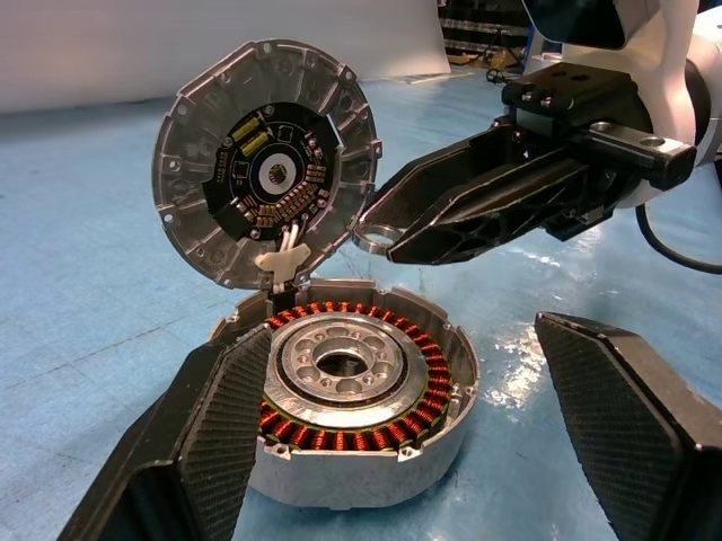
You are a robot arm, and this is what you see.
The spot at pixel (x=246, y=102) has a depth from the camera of 14.3 centimeters.
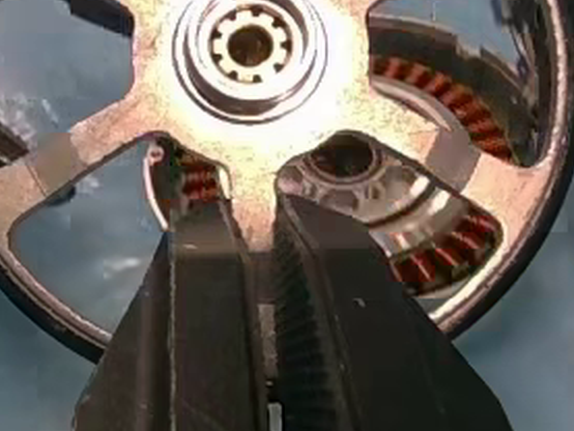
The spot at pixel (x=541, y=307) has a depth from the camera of 20.7 centimeters.
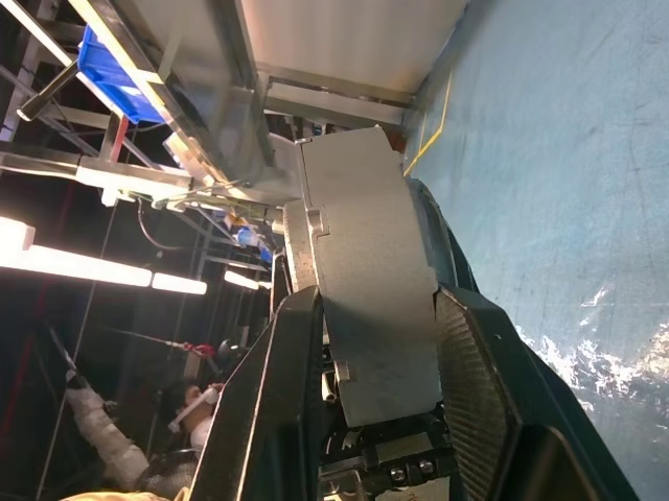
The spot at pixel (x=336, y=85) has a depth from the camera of 89.3 centimeters.
